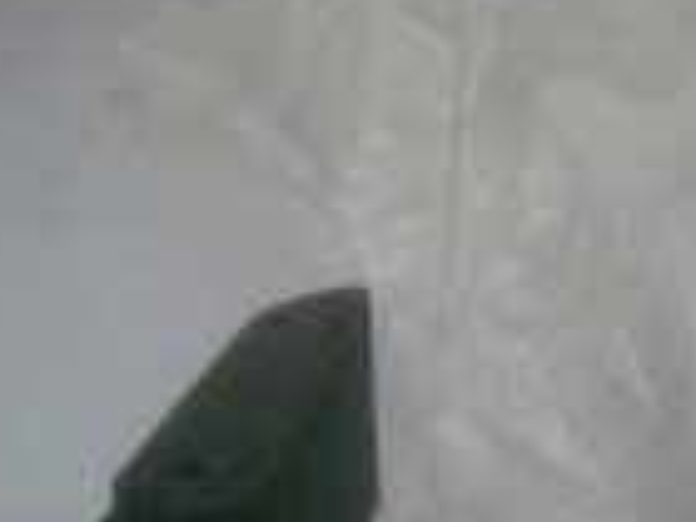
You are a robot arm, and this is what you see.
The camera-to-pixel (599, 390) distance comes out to sixteen centimetres.
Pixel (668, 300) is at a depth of sixteen centimetres.
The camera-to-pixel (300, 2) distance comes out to twenty-two centimetres.
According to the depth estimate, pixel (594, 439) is fifteen centimetres from the camera.
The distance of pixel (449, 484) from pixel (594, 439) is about two centimetres.
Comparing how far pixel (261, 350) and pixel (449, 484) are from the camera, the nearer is pixel (261, 350).
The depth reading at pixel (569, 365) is sixteen centimetres.
